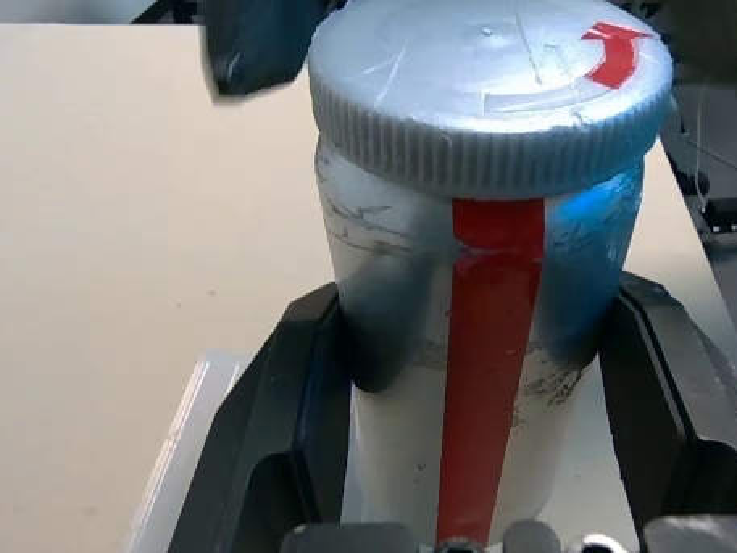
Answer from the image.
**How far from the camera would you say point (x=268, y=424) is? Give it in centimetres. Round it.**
About 9 cm.

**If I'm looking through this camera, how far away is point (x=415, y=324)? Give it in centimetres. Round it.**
Close to 10 cm.

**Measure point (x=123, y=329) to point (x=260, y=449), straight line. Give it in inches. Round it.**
I'd say 10 in.

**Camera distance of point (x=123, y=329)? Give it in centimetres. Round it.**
It's roughly 32 cm from the lens.

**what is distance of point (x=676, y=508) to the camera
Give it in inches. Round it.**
About 3 in.

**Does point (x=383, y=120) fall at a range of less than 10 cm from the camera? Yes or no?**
yes

